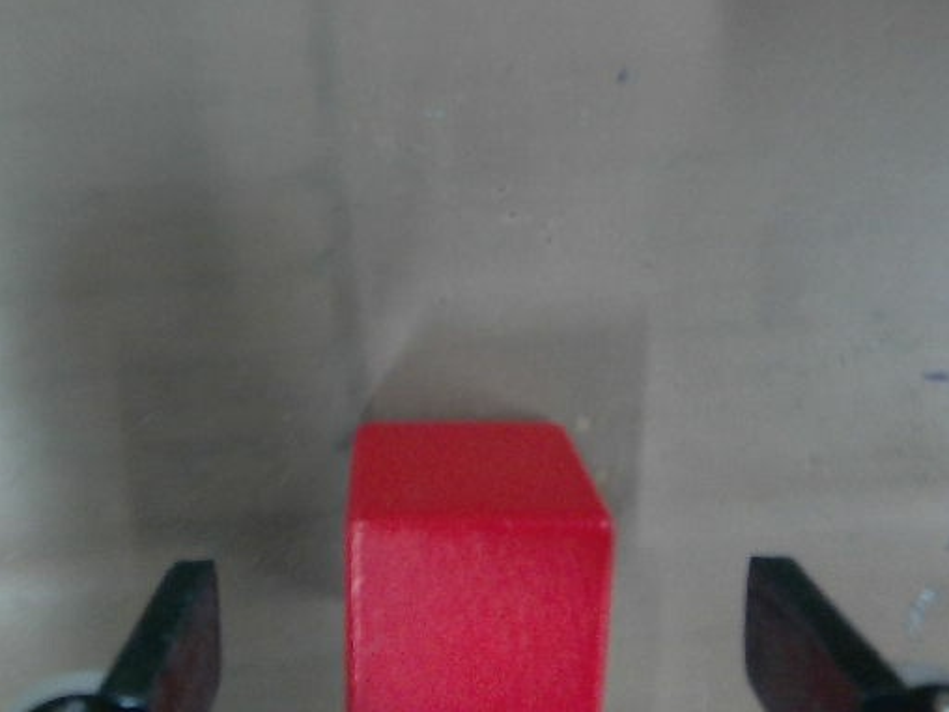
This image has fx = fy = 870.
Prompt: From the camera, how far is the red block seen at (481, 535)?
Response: 157 millimetres.

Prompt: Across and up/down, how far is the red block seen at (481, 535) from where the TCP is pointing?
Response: Left: 2 millimetres, up: 9 millimetres.

